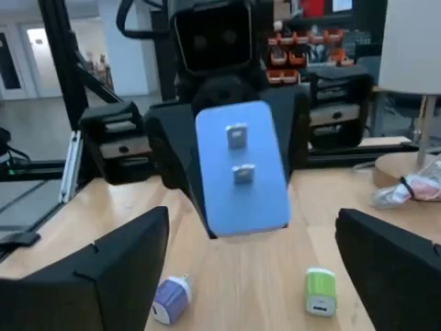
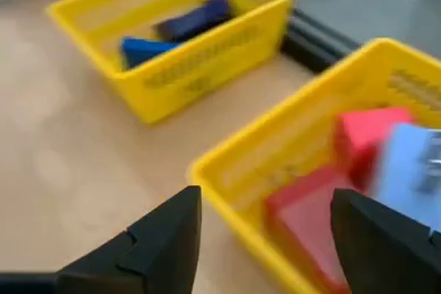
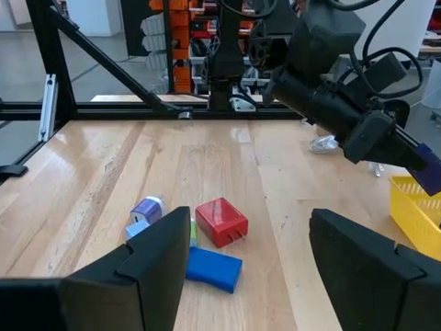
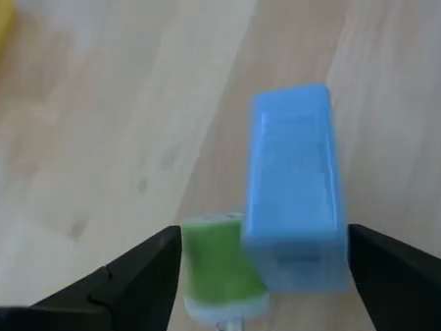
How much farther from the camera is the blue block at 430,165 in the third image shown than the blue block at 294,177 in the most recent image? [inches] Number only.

10.7

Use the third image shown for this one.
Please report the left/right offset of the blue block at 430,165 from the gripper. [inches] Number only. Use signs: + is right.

+9.5

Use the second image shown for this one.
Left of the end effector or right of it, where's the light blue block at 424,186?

right

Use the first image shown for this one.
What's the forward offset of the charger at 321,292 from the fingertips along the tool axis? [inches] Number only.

5.1

